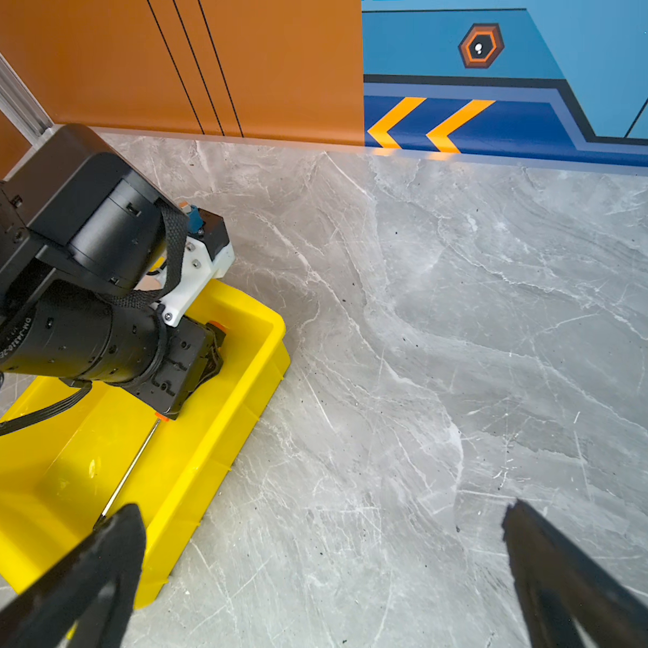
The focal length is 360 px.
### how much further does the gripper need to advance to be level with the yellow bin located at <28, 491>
0.170 m from the fingertips.

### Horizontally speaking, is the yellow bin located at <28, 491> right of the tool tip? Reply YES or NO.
NO

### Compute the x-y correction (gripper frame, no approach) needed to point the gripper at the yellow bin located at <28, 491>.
The gripper should go 0.269 m to the left and 0.200 m down.

